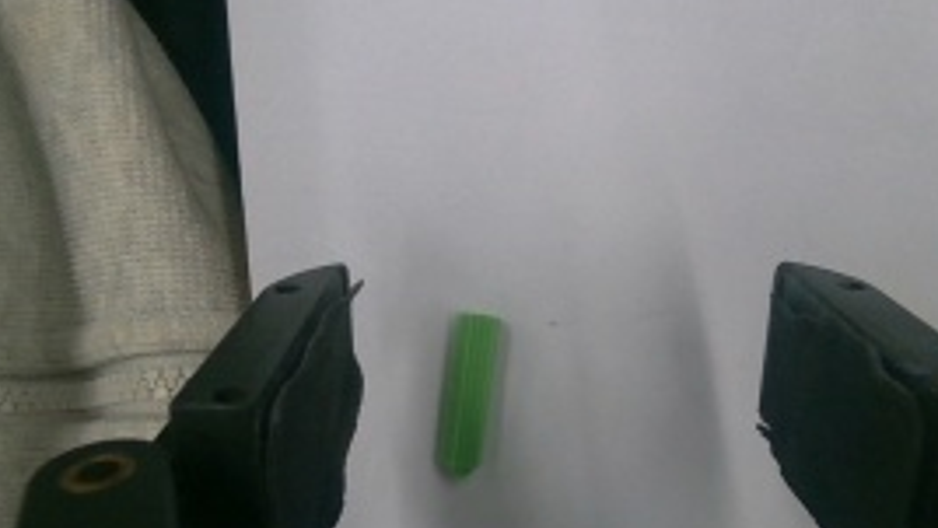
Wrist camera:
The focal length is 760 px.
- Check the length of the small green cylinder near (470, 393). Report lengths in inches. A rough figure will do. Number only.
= 1
